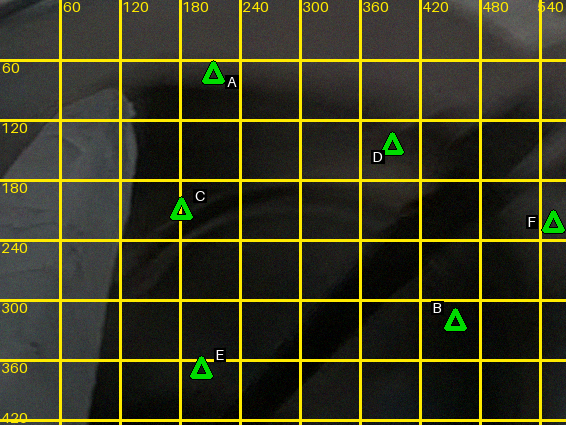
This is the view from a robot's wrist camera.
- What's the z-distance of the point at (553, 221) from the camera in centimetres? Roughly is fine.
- Depth: 22 cm.
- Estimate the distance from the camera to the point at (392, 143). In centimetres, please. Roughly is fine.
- Somewhere near 22 cm.
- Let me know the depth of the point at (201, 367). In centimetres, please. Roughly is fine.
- About 21 cm from the camera.
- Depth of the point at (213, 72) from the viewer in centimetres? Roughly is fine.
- 22 cm from the camera.
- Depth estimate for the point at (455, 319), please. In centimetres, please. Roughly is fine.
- Maybe 21 cm.
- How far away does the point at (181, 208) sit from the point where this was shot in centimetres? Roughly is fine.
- 22 cm or so.
